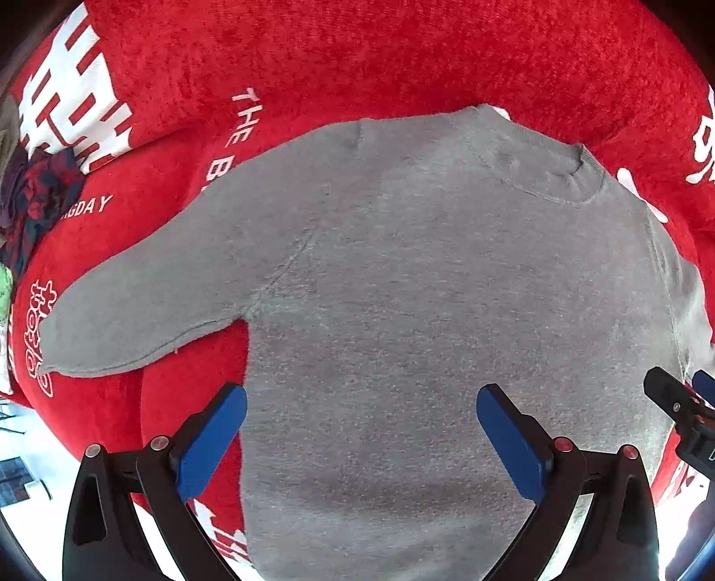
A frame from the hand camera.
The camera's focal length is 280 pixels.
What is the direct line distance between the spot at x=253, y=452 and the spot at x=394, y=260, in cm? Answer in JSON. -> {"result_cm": 15.0}
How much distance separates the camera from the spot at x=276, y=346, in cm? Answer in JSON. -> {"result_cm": 16.0}
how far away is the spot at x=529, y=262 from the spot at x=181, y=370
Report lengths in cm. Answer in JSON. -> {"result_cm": 27.0}
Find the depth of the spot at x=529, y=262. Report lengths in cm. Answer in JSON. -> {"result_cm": 16.4}
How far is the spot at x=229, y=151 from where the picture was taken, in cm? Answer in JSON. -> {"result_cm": 23.2}
